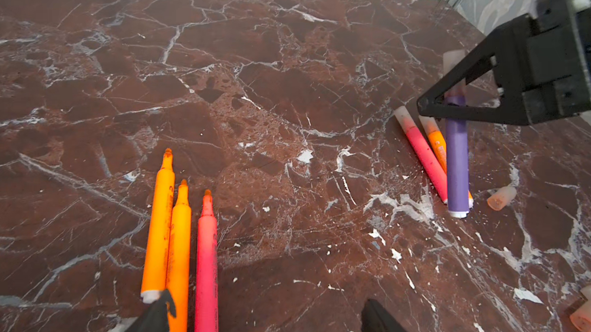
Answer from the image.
Where would you grab the pink pen at <206, 319>, its left or right side, to pull it out toward the nearest side edge of the image? -> left
If a pointer moved straight across the picture from left to right, would it pass the pen cap at <402, 115> before the orange pen at <181, 213>? -> no
If a background remover erased everything farther away than the nearer of the pen cap at <402, 115> and the orange pen at <181, 213>, would the pen cap at <402, 115> be erased? -> yes
If you average the pixel positions of the orange pen at <181, 213> and the pen cap at <402, 115>, is the result to the right or left of the orange pen at <181, 213>? -> right
